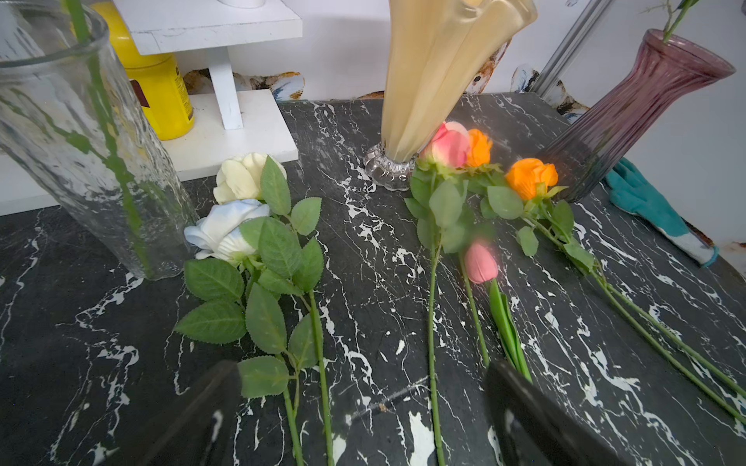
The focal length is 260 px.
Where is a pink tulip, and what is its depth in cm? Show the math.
Position in the image: (480, 263)
Endpoints: (466, 269), (492, 256)
Size in pixels = sqrt((492 - 466)**2 + (269 - 256)**2) = 29 px
True size ~ 3.4 cm
Distance = focal length * true size / size in pixels = 260 * 3.4 / 29 = 30.5 cm
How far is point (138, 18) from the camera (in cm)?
21.3
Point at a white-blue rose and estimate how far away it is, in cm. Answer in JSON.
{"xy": [216, 235], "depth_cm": 24.5}
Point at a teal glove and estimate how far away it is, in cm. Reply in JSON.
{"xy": [635, 196], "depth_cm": 47.1}
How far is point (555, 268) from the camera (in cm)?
37.0
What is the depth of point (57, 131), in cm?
13.8
